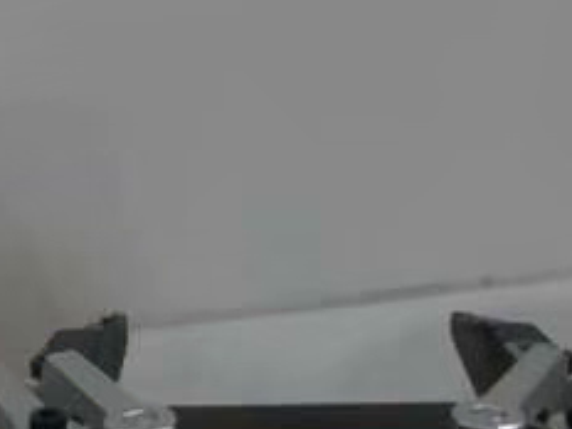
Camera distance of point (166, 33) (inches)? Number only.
26
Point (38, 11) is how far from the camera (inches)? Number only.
26
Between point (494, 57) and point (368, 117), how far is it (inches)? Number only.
5
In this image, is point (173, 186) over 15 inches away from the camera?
yes
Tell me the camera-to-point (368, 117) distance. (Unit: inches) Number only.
27
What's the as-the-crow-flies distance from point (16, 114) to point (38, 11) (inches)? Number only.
4
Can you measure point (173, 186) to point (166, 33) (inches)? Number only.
5
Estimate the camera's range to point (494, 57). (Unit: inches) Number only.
26
